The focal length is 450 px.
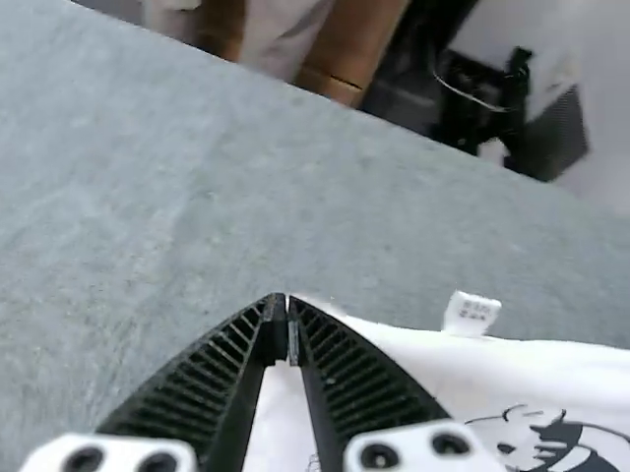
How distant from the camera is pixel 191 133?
17.78 inches

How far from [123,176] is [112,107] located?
0.270 ft

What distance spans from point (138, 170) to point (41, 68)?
15.4cm

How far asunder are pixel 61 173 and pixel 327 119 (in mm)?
271

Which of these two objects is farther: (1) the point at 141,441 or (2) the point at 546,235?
(2) the point at 546,235

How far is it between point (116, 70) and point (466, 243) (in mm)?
404

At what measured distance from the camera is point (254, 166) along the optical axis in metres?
0.45

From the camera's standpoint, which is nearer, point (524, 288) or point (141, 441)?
point (141, 441)

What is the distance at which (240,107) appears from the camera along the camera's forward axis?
48.0cm

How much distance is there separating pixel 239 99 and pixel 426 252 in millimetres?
255

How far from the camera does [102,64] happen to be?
0.47m

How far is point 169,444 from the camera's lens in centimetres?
7.4

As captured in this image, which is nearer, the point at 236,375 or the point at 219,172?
the point at 236,375

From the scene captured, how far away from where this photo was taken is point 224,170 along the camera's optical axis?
44.0 centimetres

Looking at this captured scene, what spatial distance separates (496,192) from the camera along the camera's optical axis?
19.81 inches

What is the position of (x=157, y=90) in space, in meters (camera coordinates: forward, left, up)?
(0.467, 0.151, 0.146)

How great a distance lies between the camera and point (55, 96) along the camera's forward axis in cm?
43.7

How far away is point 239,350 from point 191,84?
0.43 m

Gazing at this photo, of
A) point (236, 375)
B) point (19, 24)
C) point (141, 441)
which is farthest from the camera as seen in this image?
point (19, 24)

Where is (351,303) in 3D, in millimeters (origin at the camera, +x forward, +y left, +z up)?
(403, -44, -65)

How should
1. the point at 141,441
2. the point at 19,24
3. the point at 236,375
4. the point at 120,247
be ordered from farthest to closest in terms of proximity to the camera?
the point at 19,24, the point at 120,247, the point at 236,375, the point at 141,441

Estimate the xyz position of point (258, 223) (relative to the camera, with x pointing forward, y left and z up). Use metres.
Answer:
(0.421, 0.043, 0.008)

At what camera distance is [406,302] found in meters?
0.41
